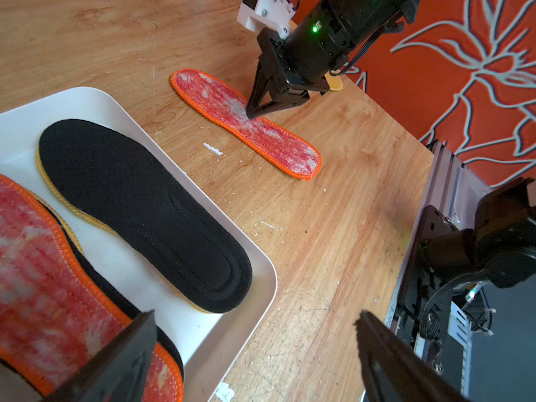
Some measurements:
Determine the axial distance between the fingertips and the black insole at pixel column 101, row 169. Give it in cm. Digits only. 14
For a straight-on approach to the black insole at pixel column 101, row 169, what lateral and vertical repositioning does the gripper need first in cm? left by 14, up by 1
